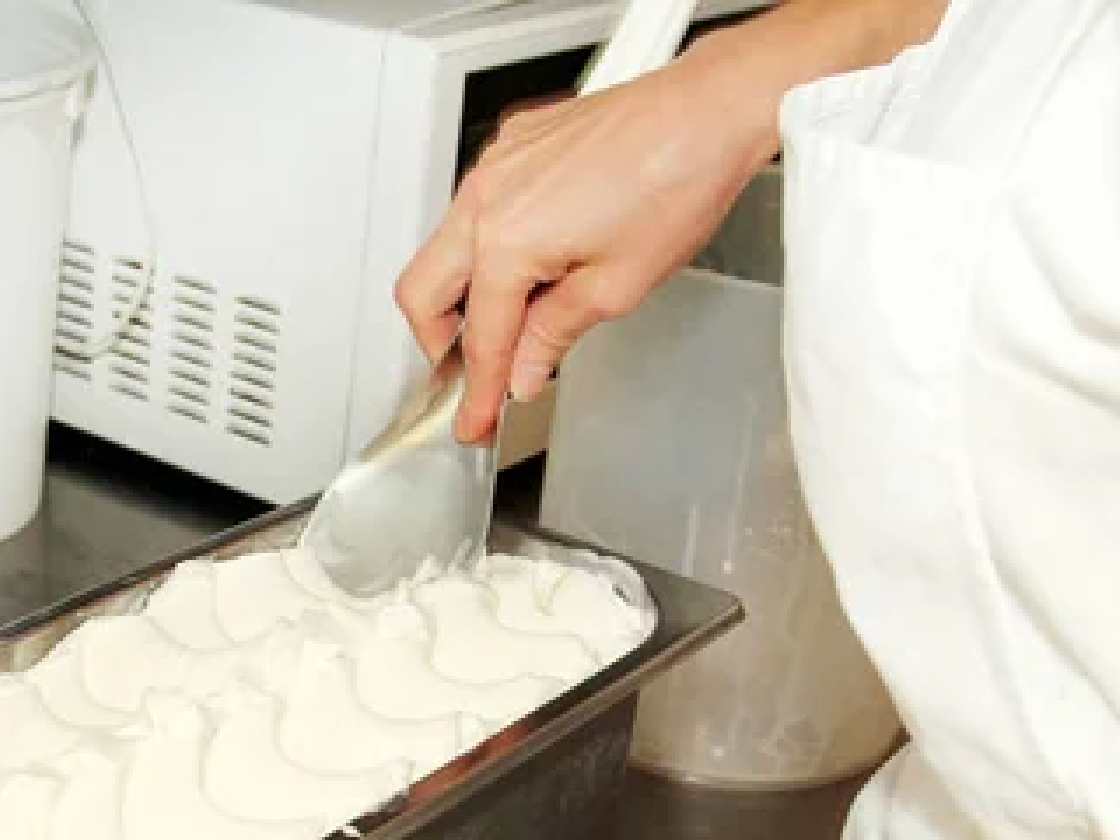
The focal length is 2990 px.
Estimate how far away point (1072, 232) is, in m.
0.73
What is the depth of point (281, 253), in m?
1.19
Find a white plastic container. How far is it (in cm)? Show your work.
Pixel: (719, 519)
Endpoints: (670, 281), (782, 785)
Apparent size = sqrt((782 - 670)**2 + (785 - 281)**2) = 516 px
Physical size ~ 20.0 cm
Distance from the camera = focal length * physical size / apparent size = 2990 * 20.0 / 516 = 115.9 cm
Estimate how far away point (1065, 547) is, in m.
0.74
